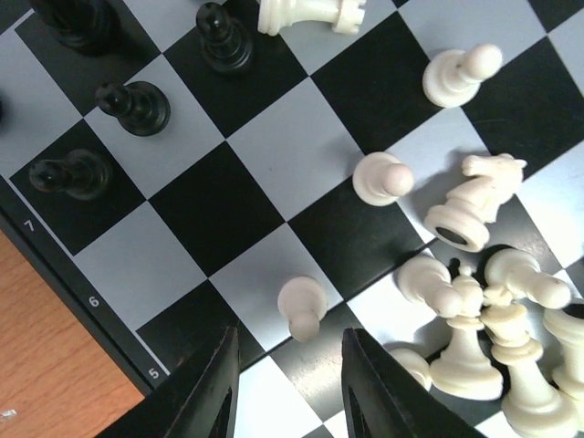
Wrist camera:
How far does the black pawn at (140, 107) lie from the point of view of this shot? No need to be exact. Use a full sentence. From the viewpoint of this photo, the black pawn at (140, 107) is 10 cm away.
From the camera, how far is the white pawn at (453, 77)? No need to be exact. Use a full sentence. In camera coordinates, the white pawn at (453, 77) has a depth of 10 cm.
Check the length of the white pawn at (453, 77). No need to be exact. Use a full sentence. In real life, the white pawn at (453, 77) is about 2 cm long.
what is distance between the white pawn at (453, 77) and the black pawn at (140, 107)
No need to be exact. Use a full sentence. As the crow flies, the white pawn at (453, 77) to the black pawn at (140, 107) is 9 cm.
